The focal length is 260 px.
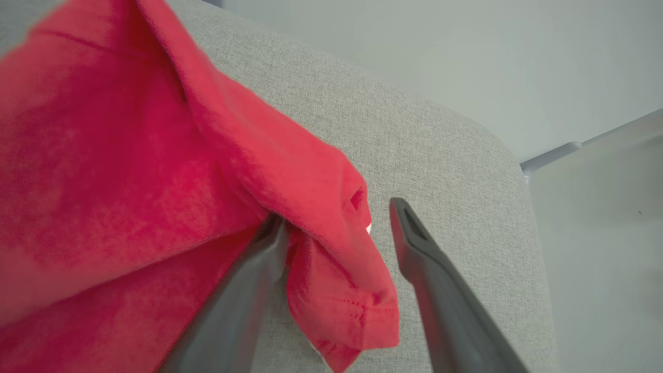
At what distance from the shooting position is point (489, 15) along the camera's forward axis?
0.424 m

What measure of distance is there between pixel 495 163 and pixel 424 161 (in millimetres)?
118

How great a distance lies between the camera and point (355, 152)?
0.208 m

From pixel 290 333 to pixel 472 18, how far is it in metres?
0.542

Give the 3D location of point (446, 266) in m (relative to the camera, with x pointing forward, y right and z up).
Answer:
(0.075, 0.034, -0.024)

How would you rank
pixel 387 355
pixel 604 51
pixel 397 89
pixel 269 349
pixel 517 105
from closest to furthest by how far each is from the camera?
pixel 269 349 → pixel 387 355 → pixel 397 89 → pixel 604 51 → pixel 517 105

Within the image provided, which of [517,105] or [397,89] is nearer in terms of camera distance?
[397,89]

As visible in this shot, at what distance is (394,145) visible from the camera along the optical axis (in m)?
0.232

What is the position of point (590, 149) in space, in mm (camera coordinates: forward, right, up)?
(665, 703, 100)

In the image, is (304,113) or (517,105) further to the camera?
(517,105)

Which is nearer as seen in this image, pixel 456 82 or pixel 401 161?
pixel 401 161

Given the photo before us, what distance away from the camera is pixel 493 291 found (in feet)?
0.720

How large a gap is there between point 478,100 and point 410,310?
0.576 m

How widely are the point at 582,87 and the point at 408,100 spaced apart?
0.517 meters

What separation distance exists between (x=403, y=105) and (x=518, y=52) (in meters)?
0.387

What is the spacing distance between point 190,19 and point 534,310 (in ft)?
1.312

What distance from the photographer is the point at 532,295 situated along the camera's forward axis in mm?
243

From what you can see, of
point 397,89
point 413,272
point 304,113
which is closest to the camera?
point 413,272

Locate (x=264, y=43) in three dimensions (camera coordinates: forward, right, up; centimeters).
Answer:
(22.4, -5.8, 12.6)

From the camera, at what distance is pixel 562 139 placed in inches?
25.86

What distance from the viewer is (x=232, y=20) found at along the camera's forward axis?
22.2cm

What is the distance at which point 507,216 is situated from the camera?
268 millimetres

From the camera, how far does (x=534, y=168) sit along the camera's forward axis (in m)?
0.772
